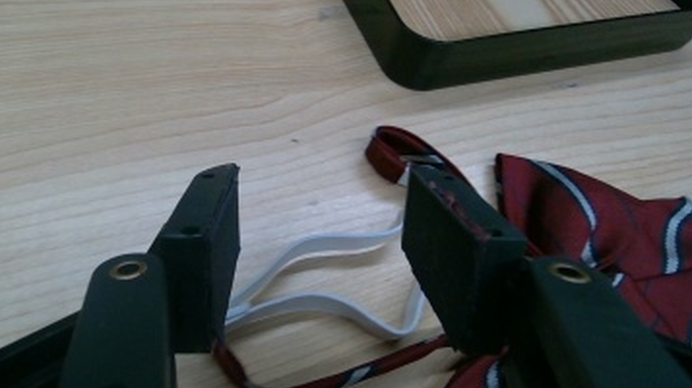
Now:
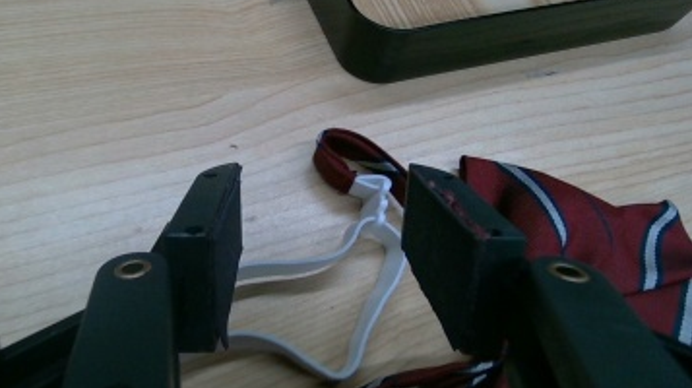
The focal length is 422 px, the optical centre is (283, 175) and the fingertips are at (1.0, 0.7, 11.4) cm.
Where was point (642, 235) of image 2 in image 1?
[663, 226]
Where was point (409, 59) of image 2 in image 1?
[446, 70]
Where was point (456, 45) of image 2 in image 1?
[489, 57]
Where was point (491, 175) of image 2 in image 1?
[525, 170]
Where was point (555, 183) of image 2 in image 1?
[584, 178]
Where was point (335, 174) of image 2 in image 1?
[387, 165]
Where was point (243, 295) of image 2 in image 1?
[308, 267]
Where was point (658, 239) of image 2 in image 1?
[677, 230]
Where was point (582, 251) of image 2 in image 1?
[609, 237]
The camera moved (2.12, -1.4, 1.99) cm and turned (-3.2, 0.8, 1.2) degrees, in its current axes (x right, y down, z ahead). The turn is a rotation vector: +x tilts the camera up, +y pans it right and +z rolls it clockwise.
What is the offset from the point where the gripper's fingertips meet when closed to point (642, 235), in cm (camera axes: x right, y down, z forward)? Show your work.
Same point in image 1: (663, 226)
Lens distortion: small
Corrected for the turn = (663, 226) rotated by (3.2, -0.8, -1.2) degrees = (651, 194)
Parallax in y = 194 − 235 = -41 px
Pixels from centre = 194 − 175 = 19 px
Depth = (focal length × move down − pixels from centre × move ahead) ÷ parallax = (422 × (-1.4) − 19 × 1.99) ÷ (-41) = (-590.8 − 37.81) ÷ (-41) = -628.61 ÷ (-41) = 15.3 cm
Right of the camera ≈ 13.2 cm
Down from the camera ≈ 2.2 cm
From the fingertips = (right, down, depth) − fingertips = (13.2, 2.2, 15.3) − (1.0, 0.7, 11.4) = (12.2, 1.5, 3.9) cm
Between the fingers? no
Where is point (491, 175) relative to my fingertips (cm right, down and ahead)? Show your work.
Same point in image 1: (525, 170)
Lens distortion: small
Corrected for the turn = (525, 170) rotated by (3.2, -0.8, -1.2) degrees = (517, 142)
Parallax in y = 142 − 175 = -33 px
Pixels from centre = 142 − 175 = -33 px
Depth = (focal length × move down − pixels from centre × move ahead) ÷ parallax = (422 × (-1.4) − (-33) × 1.99) ÷ (-33) = (-590.8 − (-65.67)) ÷ (-33) = -525.13 ÷ (-33) = 15.9 cm
Right of the camera = (x − centre x) × depth ÷ focal length = (491 − 283) × 15.9 ÷ 422 = 7.8 cm
Down from the camera = (y − centre y) × depth ÷ focal length = (175 − 175) × 15.9 ÷ 422 = 0.0 cm
From the fingertips = (right, down, depth) − fingertips = (7.8, 0.0, 15.9) − (1.0, 0.7, 11.4) = (6.8, -0.7, 4.5) cm
Between the fingers? no
